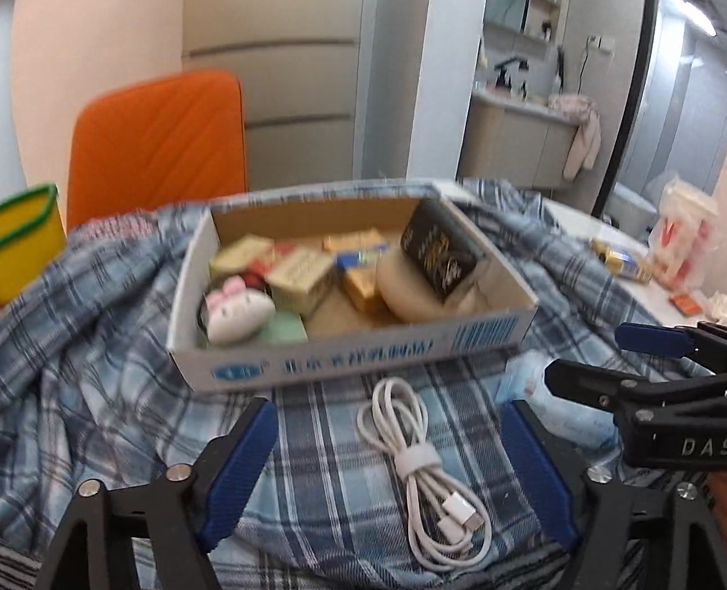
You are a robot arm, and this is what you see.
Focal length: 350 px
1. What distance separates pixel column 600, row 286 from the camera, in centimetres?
The camera is 26.3 cm from pixel column 600, row 286.
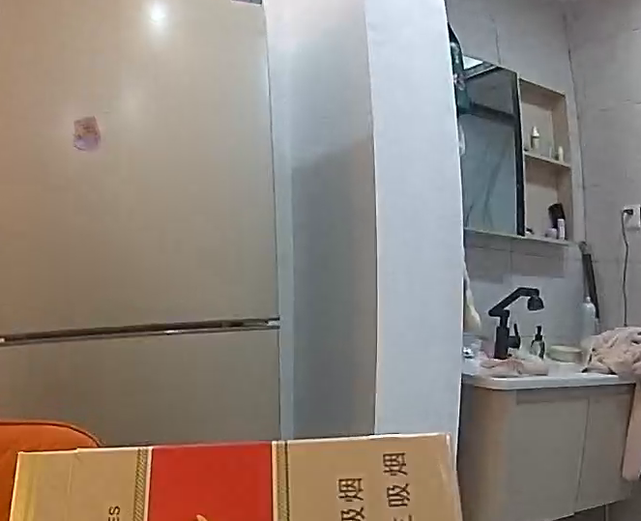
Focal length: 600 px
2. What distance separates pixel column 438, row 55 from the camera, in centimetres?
The camera is 139.8 cm from pixel column 438, row 55.
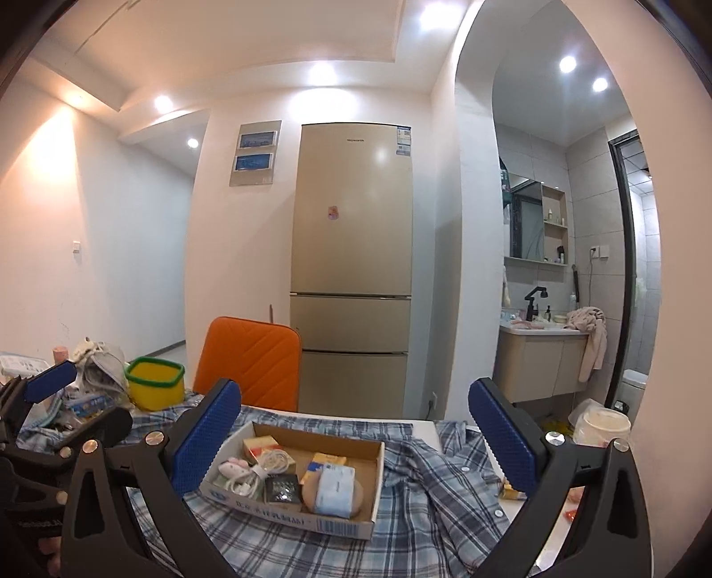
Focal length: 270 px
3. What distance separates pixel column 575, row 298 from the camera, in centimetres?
The camera is 149.9 cm from pixel column 575, row 298.
